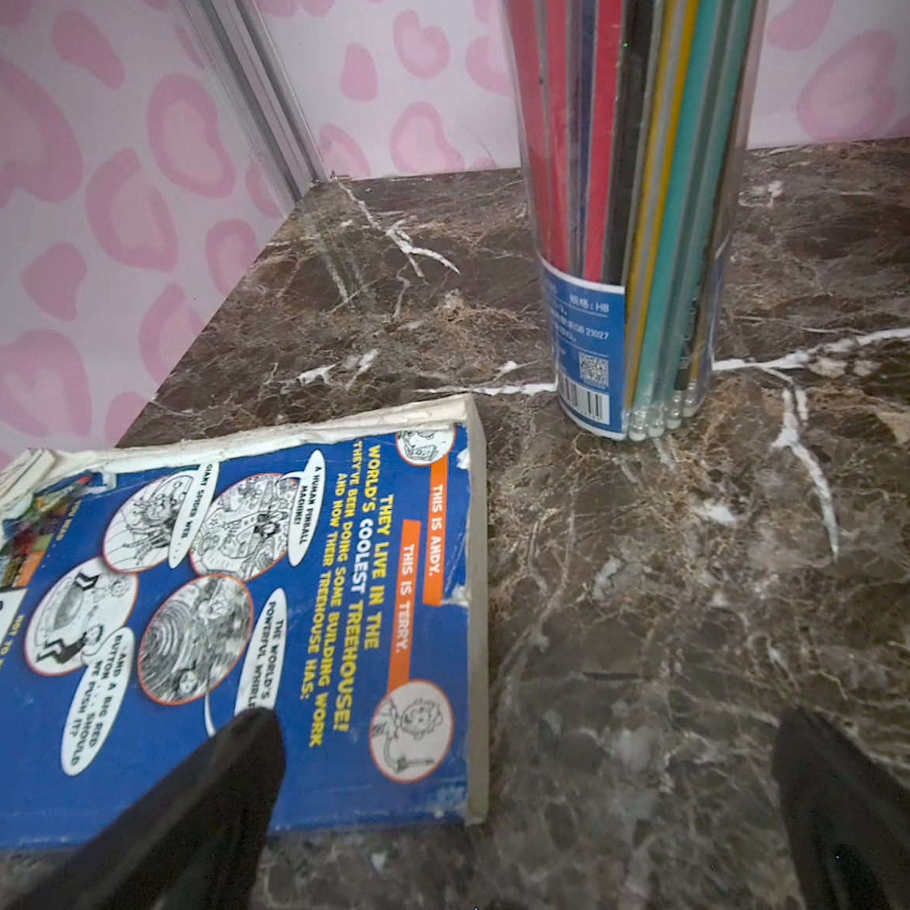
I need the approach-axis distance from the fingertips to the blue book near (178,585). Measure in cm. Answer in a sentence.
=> The axial distance from the jaws to the blue book near (178,585) is 7.7 cm.
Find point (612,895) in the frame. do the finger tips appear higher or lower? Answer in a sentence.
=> In the frame, the finger tips appear higher than point (612,895).
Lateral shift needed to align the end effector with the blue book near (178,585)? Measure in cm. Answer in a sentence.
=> Lining my fingers up with the blue book near (178,585) takes a sideways move of 11.8 cm left.
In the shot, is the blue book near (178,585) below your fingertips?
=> No.
